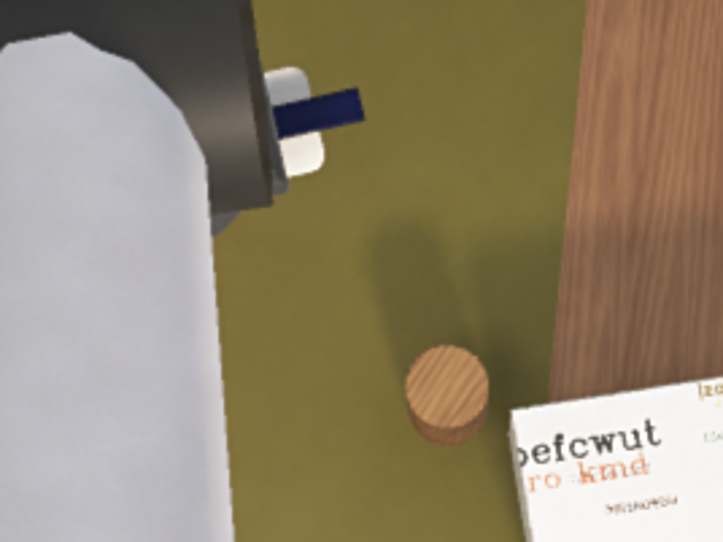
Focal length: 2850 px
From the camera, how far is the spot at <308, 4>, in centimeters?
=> 113.7 centimeters.
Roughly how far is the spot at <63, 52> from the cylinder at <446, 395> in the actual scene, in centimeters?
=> 55.3 centimeters.
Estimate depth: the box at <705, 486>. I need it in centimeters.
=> 102.4 centimeters.
